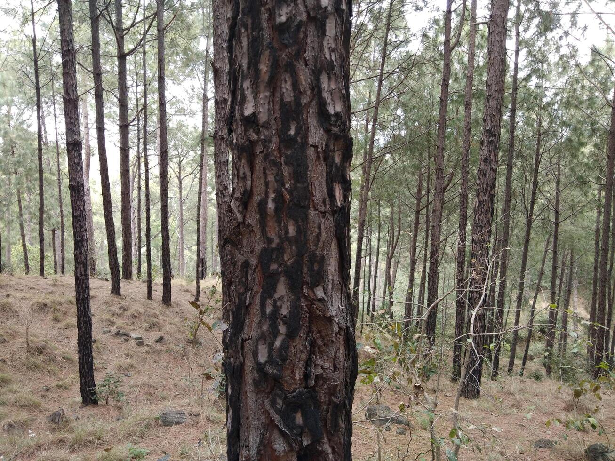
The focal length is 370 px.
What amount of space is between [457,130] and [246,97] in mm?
10791

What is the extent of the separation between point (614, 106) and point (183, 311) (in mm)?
11391

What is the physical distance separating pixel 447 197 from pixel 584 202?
6157 millimetres

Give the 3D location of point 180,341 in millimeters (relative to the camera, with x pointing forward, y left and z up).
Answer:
(7836, 2655, -2316)

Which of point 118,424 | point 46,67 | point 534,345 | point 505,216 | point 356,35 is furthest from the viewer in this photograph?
point 534,345

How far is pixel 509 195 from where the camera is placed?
378 inches

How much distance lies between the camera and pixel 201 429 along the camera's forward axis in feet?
13.5

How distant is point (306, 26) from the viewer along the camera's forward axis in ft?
3.80

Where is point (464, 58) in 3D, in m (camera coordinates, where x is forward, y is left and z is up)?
(11.13, -4.65, 5.12)

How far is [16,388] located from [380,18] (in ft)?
31.8

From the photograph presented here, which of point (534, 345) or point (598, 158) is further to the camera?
point (534, 345)

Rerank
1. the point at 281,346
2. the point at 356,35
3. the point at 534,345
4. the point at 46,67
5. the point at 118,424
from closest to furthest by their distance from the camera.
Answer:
the point at 281,346 → the point at 118,424 → the point at 356,35 → the point at 46,67 → the point at 534,345

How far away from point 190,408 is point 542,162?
43.8 feet

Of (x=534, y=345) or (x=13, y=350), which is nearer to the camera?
(x=13, y=350)

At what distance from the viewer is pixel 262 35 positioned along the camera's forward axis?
3.84ft

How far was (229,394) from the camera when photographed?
1264mm

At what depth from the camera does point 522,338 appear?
19297mm

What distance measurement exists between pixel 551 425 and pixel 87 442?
565cm

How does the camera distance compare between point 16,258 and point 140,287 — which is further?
point 16,258

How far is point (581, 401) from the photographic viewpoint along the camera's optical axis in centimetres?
600

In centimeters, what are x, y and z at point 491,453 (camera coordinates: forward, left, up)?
(343, -168, -204)

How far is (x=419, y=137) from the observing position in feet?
33.0

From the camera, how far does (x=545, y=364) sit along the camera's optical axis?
41.9 ft
